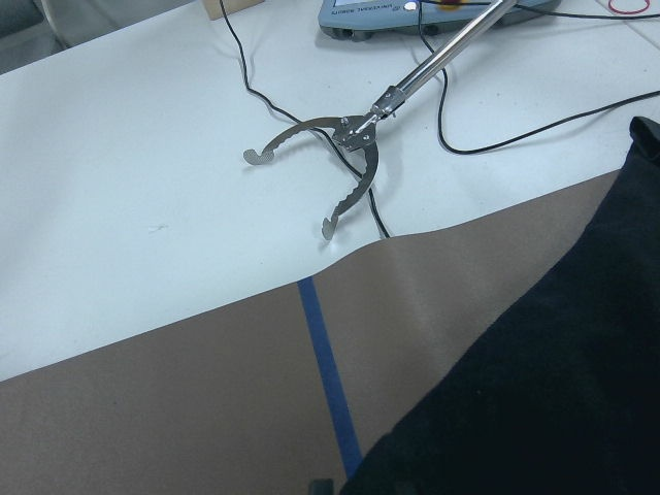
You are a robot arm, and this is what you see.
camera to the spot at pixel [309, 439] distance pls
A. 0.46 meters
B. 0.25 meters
B
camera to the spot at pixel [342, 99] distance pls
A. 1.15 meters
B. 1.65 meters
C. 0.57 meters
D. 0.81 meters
C
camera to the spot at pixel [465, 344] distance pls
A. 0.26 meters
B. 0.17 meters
A
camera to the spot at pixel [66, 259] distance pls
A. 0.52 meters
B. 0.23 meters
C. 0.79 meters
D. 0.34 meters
A
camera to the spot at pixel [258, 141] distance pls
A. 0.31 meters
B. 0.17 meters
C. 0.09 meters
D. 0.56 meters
D
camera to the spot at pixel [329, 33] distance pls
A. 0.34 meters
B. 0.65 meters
B
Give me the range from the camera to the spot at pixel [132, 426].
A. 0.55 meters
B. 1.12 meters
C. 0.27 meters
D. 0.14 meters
C
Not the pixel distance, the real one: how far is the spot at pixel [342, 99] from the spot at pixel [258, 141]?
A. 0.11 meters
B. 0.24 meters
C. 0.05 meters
A
